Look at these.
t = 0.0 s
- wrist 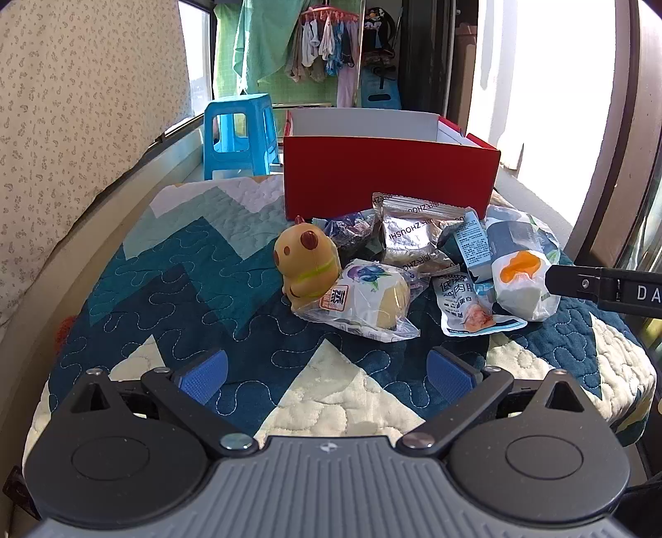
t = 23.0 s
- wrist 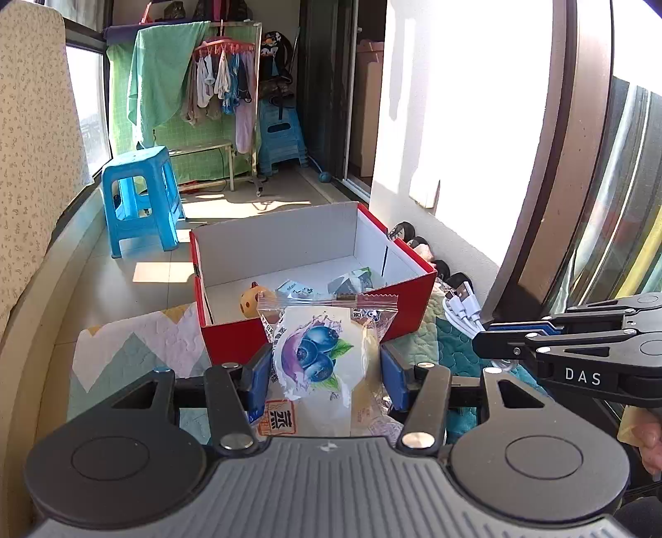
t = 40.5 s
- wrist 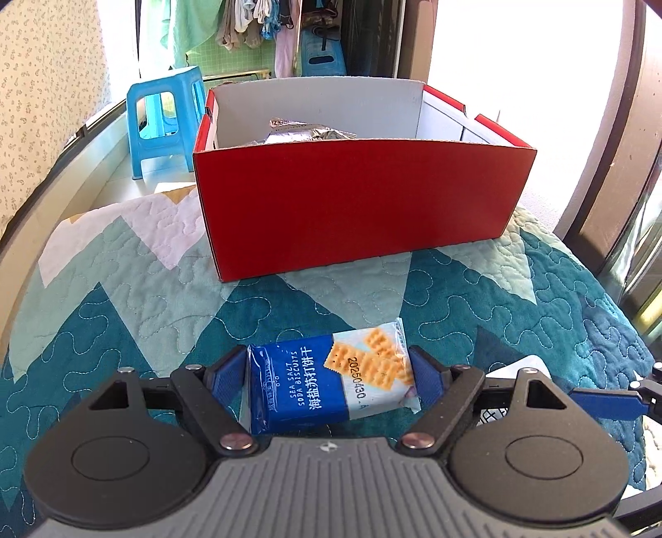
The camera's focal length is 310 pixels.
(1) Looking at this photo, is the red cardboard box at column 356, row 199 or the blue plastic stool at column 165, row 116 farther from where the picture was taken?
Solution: I'd go with the blue plastic stool.
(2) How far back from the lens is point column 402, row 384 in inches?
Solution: That's 4.9 inches.
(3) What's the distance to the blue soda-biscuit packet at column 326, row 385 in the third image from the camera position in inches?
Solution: 4.9 inches.
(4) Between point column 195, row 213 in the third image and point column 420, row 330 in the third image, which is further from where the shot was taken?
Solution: Farther: point column 195, row 213 in the third image
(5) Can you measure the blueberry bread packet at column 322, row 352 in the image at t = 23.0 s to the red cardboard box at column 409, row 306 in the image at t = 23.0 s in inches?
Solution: About 10.8 inches apart.
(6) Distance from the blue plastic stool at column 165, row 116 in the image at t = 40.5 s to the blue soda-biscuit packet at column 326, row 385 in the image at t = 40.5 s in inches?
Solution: Just about 64.2 inches.
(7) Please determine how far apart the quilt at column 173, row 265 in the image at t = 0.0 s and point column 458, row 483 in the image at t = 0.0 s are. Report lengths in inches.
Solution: I get 13.0 inches.
